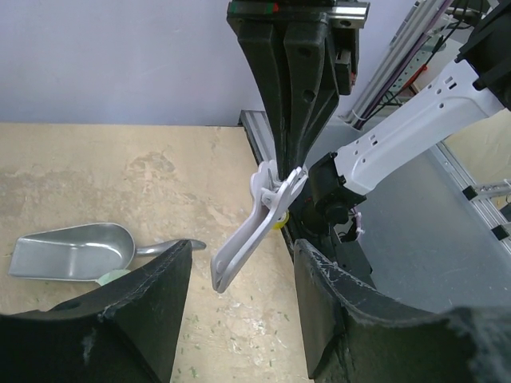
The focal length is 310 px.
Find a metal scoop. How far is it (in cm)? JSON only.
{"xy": [76, 251], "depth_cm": 41.5}
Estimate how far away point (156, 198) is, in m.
0.510
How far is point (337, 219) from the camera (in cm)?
47.2
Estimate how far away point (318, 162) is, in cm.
48.3
